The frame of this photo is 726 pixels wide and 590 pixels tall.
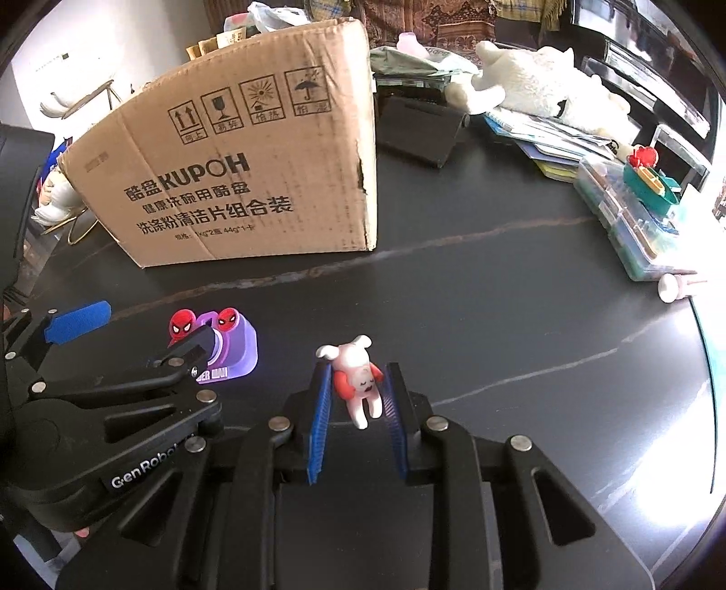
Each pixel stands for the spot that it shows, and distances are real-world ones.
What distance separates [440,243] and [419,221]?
2.8 cm

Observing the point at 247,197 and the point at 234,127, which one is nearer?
the point at 234,127

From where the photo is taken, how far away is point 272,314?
0.181 meters

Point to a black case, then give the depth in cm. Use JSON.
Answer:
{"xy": [416, 128], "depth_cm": 25.6}

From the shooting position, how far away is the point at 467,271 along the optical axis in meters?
0.183

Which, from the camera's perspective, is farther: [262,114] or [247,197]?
[247,197]

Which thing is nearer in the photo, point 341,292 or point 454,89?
point 341,292

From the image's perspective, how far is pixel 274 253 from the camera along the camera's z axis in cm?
20.3

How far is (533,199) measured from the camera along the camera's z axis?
218 millimetres

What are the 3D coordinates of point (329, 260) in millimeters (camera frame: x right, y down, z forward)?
(-19, -25, 200)

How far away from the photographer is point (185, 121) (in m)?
0.102

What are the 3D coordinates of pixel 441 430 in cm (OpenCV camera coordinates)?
(2.5, 3.8, 7.0)

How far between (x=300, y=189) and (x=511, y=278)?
0.498 ft

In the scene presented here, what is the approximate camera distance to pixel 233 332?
0.157 m

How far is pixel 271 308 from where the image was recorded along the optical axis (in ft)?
0.604

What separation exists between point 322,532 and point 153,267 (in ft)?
0.876

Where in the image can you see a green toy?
(646, 188)

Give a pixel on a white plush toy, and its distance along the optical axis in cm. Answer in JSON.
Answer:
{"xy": [543, 100], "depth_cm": 23.1}

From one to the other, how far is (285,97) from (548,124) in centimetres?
35.9

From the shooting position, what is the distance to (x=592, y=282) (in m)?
0.165
